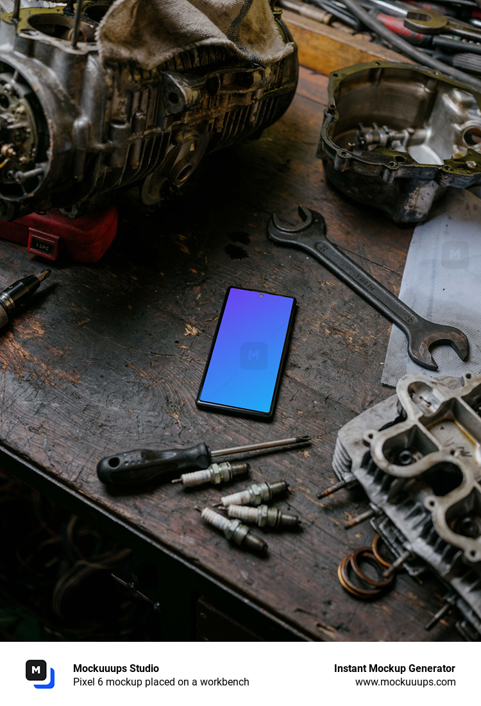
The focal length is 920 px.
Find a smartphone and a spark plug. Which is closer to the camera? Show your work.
Smartphone: pixel (247, 353), depth ≈ 98.7 cm
Spark plug: pixel (214, 473), depth ≈ 88.0 cm
Depths: 88.0 < 98.7
Closer to the camera: spark plug
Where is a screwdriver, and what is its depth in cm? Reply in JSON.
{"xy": [170, 461], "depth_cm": 87.7}
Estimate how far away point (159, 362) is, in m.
0.980
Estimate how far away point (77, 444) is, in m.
0.911
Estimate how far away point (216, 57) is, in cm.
96.7
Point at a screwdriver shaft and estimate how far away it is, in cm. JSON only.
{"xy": [260, 445], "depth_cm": 91.0}
